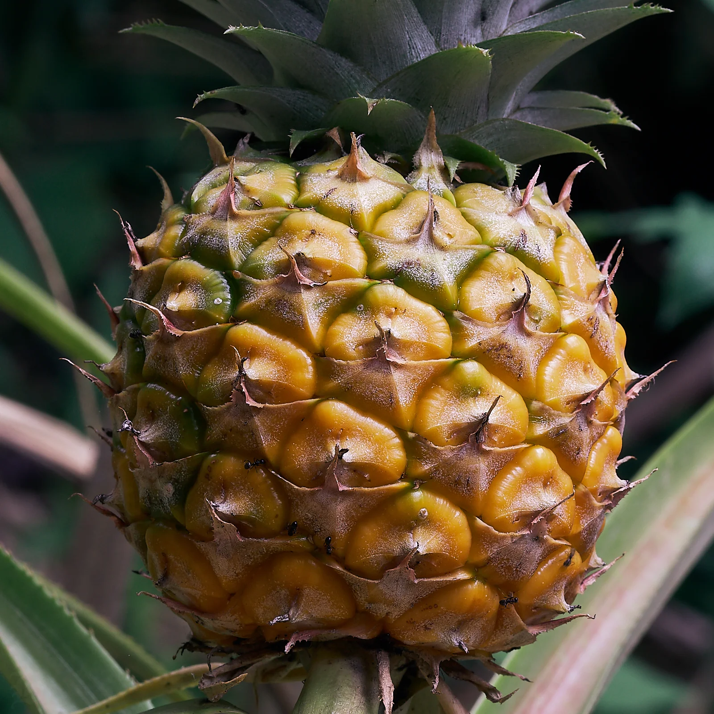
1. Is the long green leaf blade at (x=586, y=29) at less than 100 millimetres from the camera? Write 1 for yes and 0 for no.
0
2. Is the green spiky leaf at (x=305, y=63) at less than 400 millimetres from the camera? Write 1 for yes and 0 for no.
1
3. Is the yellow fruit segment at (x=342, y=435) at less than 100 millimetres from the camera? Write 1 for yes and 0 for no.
0
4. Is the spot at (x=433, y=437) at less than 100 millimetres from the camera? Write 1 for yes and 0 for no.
0
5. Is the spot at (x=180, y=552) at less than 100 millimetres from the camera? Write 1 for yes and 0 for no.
0
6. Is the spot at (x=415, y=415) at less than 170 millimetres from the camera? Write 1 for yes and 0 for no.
0
